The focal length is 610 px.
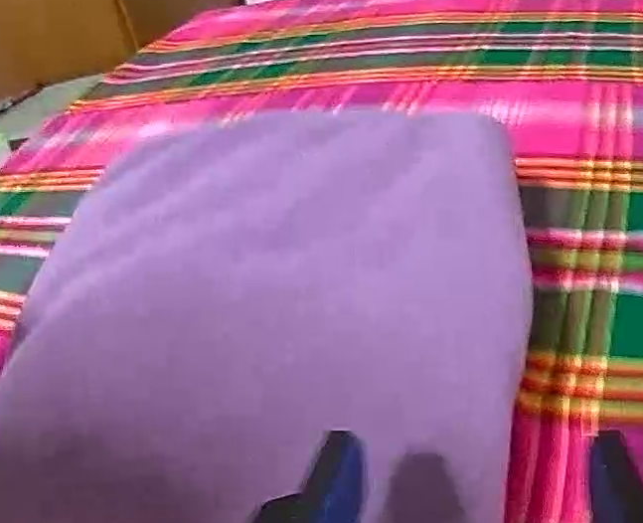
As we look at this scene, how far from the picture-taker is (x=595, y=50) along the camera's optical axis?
0.417 m

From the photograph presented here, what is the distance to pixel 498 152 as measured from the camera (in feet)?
0.764

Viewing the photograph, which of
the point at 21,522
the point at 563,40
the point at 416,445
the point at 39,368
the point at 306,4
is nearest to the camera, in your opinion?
the point at 416,445

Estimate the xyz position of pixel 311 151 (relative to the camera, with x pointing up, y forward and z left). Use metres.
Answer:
(0.044, 0.246, 0.005)

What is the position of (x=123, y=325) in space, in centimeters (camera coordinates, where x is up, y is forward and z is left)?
(-2.2, 21.2, 7.2)

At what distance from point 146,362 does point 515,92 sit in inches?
11.72

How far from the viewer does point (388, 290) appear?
20.2 centimetres

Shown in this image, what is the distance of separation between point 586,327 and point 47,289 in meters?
0.220

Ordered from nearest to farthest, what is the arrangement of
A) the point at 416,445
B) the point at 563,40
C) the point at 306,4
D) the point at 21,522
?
1. the point at 416,445
2. the point at 21,522
3. the point at 563,40
4. the point at 306,4

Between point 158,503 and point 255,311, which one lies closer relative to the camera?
point 158,503

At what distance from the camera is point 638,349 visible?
0.664 feet

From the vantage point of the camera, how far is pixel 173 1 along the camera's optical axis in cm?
135.1

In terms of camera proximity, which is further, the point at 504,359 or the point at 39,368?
the point at 39,368

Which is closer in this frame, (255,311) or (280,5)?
(255,311)

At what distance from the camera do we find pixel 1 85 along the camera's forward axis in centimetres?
147.6

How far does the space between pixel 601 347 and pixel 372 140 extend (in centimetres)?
12.1

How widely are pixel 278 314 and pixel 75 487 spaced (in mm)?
90

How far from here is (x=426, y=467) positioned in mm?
155

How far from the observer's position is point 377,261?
0.211m

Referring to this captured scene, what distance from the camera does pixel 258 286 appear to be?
214mm

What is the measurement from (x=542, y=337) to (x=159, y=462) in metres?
0.145

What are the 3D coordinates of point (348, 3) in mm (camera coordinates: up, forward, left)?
(289, 654, -18)

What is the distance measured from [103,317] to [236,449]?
7.6 centimetres
